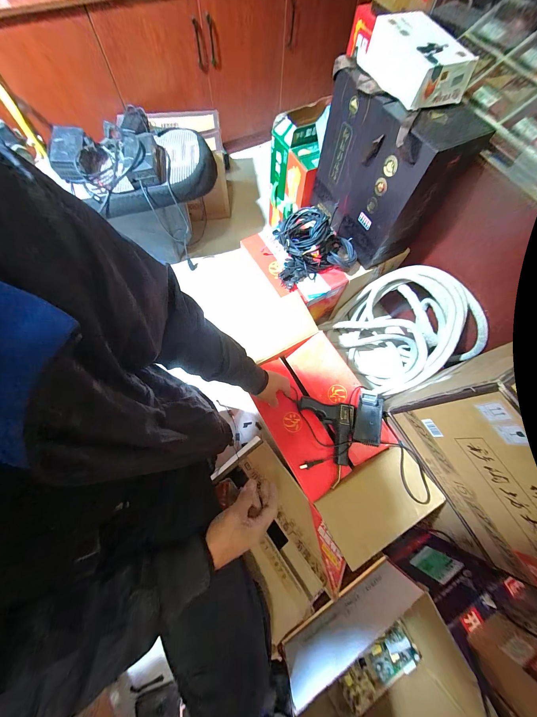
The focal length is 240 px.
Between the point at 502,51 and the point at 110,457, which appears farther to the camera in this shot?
the point at 502,51

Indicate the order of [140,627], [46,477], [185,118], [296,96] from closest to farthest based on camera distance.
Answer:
[46,477], [140,627], [185,118], [296,96]

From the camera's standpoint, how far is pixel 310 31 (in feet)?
3.29

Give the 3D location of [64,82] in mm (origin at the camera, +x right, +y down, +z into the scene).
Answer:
(-758, -1025, 882)

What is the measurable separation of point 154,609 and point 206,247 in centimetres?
125.5

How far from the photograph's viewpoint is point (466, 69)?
1.567 feet

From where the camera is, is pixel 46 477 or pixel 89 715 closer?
pixel 46 477

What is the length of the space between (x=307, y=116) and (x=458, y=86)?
52.7cm

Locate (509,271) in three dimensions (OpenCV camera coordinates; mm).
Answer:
(665, -241, 661)

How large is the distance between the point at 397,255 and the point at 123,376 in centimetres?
93.4

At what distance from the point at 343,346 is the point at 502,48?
82.9cm

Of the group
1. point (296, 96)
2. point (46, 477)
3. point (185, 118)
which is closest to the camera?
point (46, 477)

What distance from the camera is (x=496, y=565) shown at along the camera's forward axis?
1.681 ft

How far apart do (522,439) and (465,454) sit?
130 millimetres

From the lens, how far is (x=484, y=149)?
1.829ft

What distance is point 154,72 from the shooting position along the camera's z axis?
957 millimetres

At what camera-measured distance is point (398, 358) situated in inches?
38.23

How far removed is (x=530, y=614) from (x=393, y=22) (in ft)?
4.05

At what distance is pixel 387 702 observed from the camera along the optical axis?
2.161 ft

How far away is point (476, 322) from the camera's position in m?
0.74

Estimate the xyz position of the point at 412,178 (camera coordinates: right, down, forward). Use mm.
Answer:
(332, -414, 548)

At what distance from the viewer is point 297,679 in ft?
1.36

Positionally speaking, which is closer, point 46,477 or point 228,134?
point 46,477
